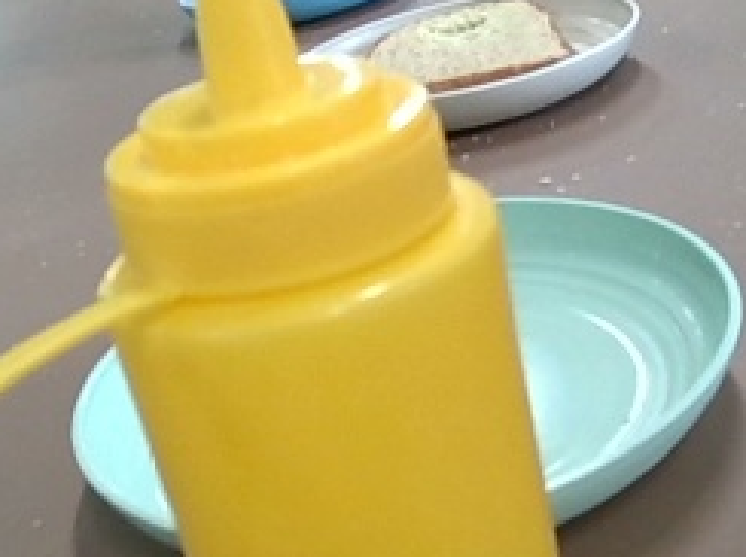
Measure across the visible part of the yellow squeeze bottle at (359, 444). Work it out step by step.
Physical size ≈ 4.4 cm
Endpoints: (166, 479), (528, 414)
Size in pixels = √((528 - 166)² + (479 - 414)²) = 368 px
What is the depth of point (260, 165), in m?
0.12
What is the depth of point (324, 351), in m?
0.12
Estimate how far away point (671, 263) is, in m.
0.37
